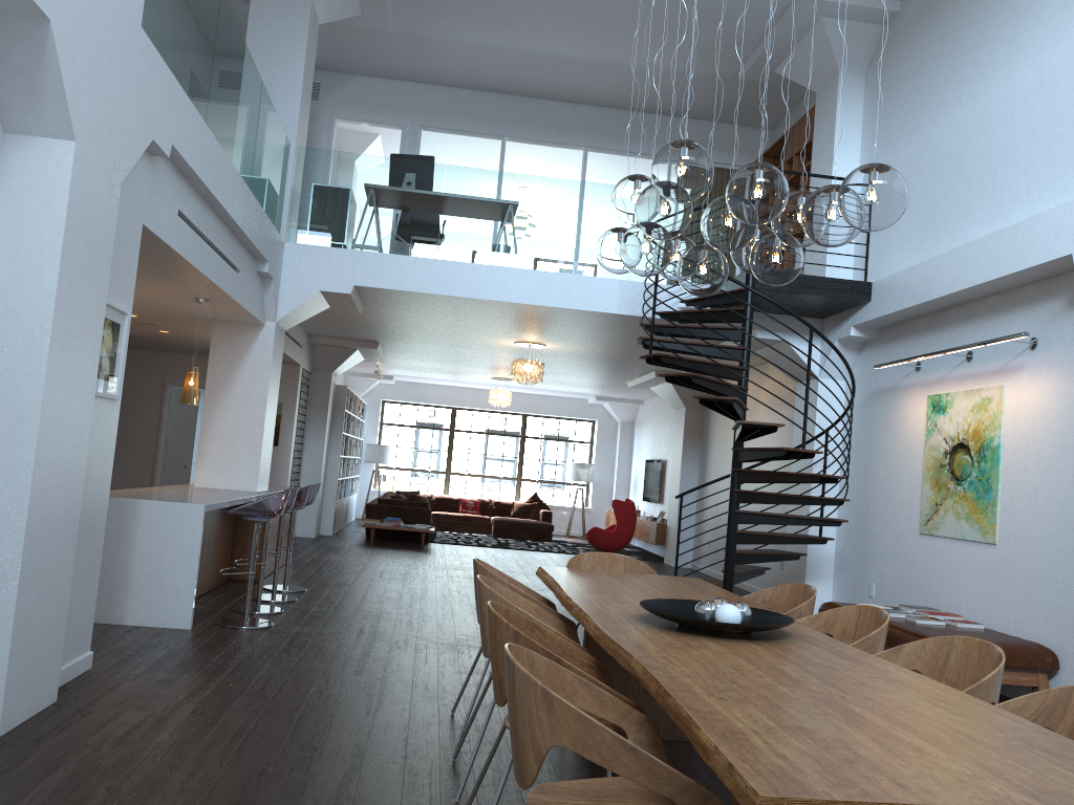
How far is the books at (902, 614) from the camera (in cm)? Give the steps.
Edges: (887, 612), (922, 614)
Physical span ≈ 26.9 cm
Span in the image = √((922 - 887)² + (614 - 612)²) = 35 px
Focal length ≈ 930 px
Distance from the camera = focal length · physical span / span in the image = 930 · 26.9 / 35 = 714.8 cm
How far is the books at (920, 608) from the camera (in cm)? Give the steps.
Edges: (899, 607), (941, 611)
Physical span ≈ 33.5 cm
Span in the image = √((941 - 899)² + (611 - 607)²) = 42 px
Distance from the camera = focal length · physical span / span in the image = 930 · 33.5 / 42 = 741.8 cm
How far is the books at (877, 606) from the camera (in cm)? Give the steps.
Edges: (853, 605), (893, 608)
Physical span ≈ 31.7 cm
Span in the image = √((893 - 853)² + (608 - 605)²) = 40 px
Distance from the camera = focal length · physical span / span in the image = 930 · 31.7 / 40 = 737.0 cm
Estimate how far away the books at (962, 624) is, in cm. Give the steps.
Edges: (945, 622), (984, 625)
Physical span ≈ 28.0 cm
Span in the image = √((984 - 945)² + (625 - 622)²) = 39 px
Distance from the camera = focal length · physical span / span in the image = 930 · 28.0 / 39 = 667.7 cm
